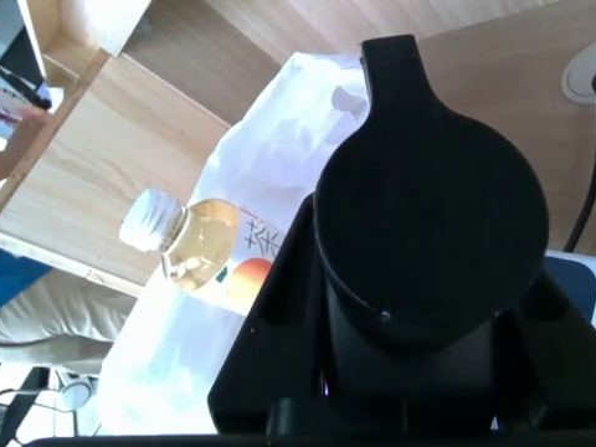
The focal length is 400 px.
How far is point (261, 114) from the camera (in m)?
0.28
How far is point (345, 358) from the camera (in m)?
0.07
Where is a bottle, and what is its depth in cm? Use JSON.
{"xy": [217, 246], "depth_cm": 26.5}
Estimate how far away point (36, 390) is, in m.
2.11
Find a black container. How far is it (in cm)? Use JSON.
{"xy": [430, 240], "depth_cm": 5.7}
